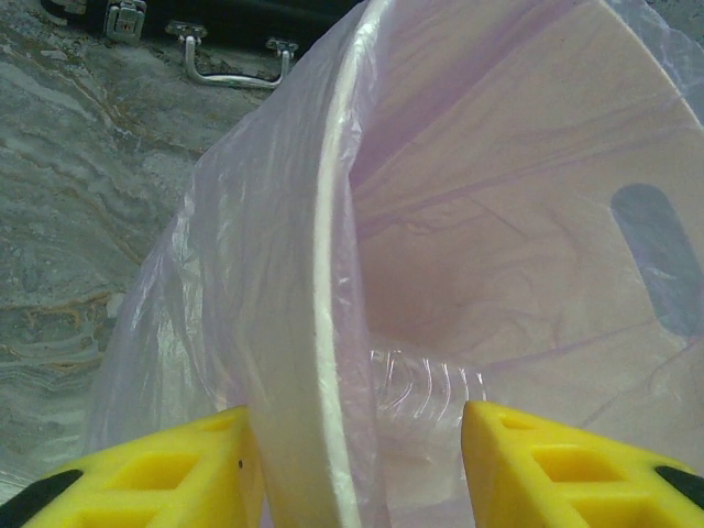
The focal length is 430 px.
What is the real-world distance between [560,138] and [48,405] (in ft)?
1.134

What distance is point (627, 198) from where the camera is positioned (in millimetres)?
235

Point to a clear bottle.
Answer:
[424,385]

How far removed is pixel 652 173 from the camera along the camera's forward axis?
0.221 m

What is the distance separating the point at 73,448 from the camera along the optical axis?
10.76 inches

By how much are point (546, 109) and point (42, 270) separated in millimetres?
327

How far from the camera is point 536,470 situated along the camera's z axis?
6.2cm

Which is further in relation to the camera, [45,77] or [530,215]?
[45,77]

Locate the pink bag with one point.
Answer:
(199,309)

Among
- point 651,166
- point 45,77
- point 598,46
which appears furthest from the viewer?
point 45,77

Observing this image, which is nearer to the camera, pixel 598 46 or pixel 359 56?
pixel 359 56

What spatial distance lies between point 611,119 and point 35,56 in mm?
395

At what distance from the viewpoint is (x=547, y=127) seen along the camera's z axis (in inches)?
8.76

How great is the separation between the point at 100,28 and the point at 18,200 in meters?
0.156

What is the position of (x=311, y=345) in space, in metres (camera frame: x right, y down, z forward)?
(-0.006, 0.011, 0.060)

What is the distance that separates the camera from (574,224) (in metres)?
0.256

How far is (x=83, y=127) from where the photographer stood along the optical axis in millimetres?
329

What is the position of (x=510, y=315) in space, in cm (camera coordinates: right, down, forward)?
(10.5, 3.5, 29.5)

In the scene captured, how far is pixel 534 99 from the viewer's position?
0.210 meters
